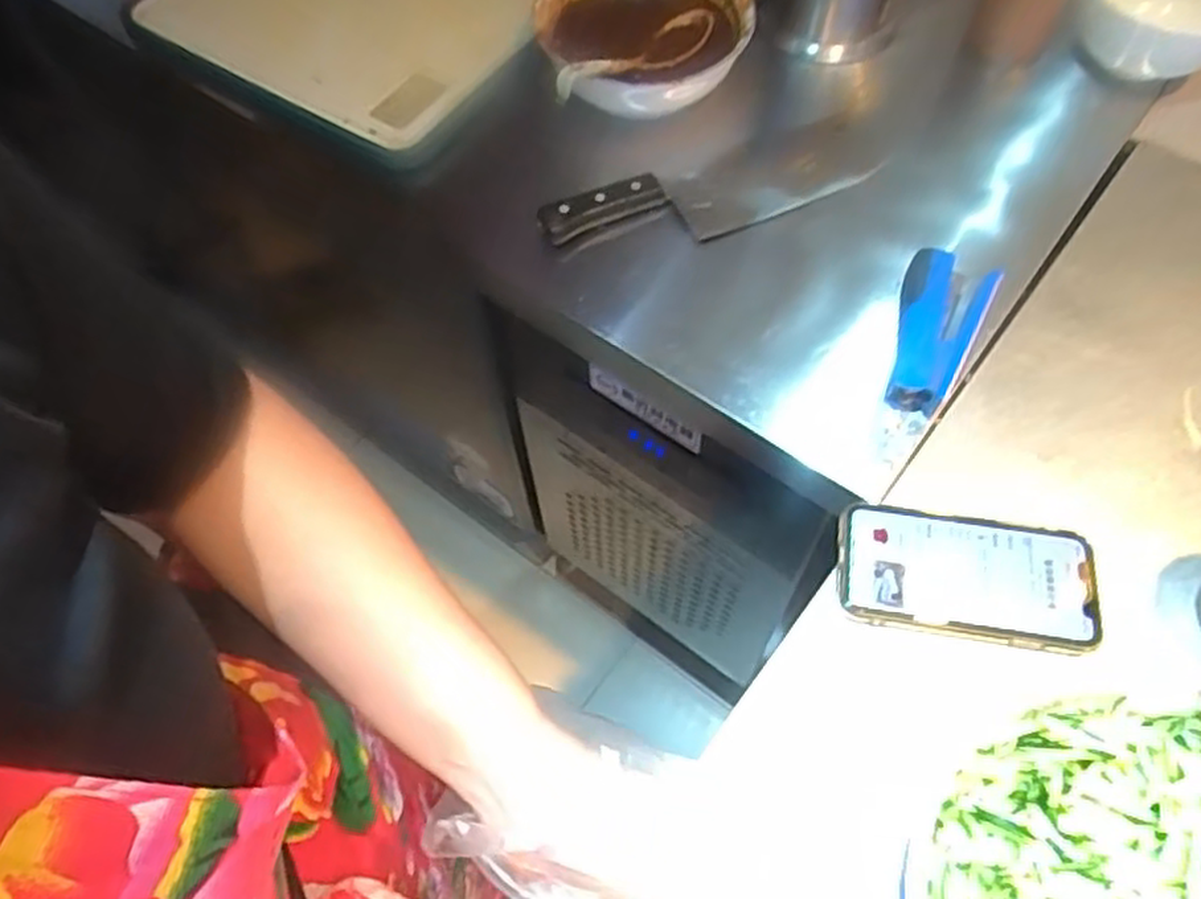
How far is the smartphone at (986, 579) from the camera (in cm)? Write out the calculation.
Edge pixels: (837, 563), (1100, 601)
Real size across the line of sight ≈ 16.4 cm
Size in pixels = √((1100 - 837)² + (601 - 563)²) = 266 px
Focal length ≈ 850 px
Depth = focal length · real size / size in pixels = 850 · 16.4 / 266 = 52.4 cm
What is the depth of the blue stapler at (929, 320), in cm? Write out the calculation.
Edge pixels: (954, 255), (890, 407)
Real size across the line of sight ≈ 11.5 cm
Size in pixels = √((954 - 890)² + (407 - 255)²) = 165 px
Depth = focal length · real size / size in pixels = 850 · 11.5 / 165 = 59.2 cm
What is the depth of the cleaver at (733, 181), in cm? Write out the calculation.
Edge pixels: (551, 245), (885, 145)
Real size across the line of sight ≈ 27.8 cm
Size in pixels = √((885 - 551)² + (245 - 145)²) = 349 px
Depth = focal length · real size / size in pixels = 850 · 27.8 / 349 = 67.7 cm
